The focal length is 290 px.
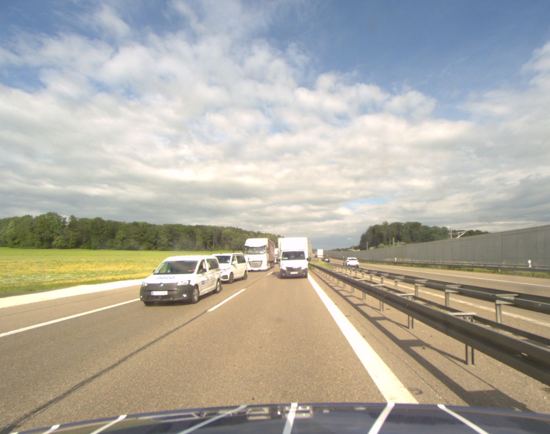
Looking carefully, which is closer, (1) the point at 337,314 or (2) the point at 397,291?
(1) the point at 337,314

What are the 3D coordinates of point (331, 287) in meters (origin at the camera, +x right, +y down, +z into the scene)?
(3.02, 3.73, 14.58)

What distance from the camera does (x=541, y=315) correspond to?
4.63 meters

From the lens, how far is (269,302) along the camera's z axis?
34.0 ft

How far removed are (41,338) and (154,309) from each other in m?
3.42

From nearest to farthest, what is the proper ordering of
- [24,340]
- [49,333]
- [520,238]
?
1. [24,340]
2. [49,333]
3. [520,238]

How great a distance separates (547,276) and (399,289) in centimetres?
1754

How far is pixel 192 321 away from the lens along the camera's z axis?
7630 mm

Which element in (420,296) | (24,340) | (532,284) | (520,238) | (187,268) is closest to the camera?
(24,340)

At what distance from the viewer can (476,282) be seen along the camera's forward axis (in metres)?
16.8

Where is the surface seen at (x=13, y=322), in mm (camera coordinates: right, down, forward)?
(-7667, 3146, 8607)

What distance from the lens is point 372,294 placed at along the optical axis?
681 centimetres

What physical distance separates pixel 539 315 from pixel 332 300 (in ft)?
20.4

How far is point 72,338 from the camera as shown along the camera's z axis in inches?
251

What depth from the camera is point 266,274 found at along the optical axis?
26.8 metres

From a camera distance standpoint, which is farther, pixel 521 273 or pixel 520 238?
pixel 520 238

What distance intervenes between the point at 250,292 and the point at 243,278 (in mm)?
7081

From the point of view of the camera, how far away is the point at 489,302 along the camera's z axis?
5899 mm

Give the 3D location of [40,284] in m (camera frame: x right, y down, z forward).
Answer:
(-23.42, 6.92, 29.79)

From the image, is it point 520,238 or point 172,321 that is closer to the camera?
point 172,321

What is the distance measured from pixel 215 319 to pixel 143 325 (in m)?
1.84

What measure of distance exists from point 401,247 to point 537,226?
3195 cm

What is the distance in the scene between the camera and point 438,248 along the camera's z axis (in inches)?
1799
